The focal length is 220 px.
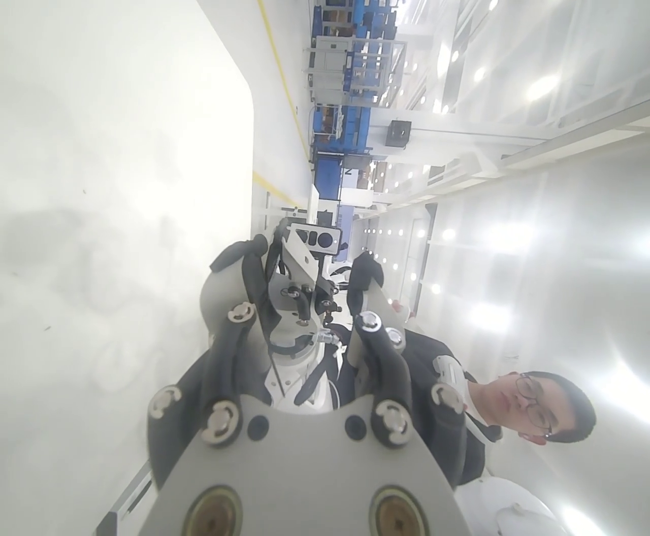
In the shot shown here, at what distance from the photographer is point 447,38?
4.750 metres

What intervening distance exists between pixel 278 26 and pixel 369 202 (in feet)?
13.500

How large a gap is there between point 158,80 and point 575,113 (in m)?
6.544

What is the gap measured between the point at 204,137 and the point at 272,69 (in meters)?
2.908

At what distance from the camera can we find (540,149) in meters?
4.424

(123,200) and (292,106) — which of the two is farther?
(292,106)

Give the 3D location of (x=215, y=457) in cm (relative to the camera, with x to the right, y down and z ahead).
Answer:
(-2.3, 4.5, 5.3)

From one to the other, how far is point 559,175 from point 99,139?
650.2 centimetres

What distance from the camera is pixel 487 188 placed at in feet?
17.508

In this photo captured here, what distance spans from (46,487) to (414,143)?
633.7 centimetres

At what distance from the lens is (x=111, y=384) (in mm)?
237

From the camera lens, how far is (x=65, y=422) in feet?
0.641

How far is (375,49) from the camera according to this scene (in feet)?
14.513

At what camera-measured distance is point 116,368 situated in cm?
24.1

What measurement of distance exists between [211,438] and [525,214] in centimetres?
650.4

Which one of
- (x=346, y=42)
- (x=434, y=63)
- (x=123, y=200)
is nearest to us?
(x=123, y=200)

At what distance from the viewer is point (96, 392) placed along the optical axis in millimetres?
221

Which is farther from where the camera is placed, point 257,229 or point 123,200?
point 257,229

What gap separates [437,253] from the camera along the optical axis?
6339 mm

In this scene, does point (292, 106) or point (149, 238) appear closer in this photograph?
point (149, 238)

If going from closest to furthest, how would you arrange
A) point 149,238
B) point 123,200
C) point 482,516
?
point 123,200 < point 149,238 < point 482,516

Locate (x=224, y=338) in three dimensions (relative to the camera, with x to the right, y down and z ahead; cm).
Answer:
(-3.1, 2.5, 8.0)

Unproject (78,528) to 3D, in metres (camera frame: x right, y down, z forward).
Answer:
(-0.223, 0.250, 0.216)
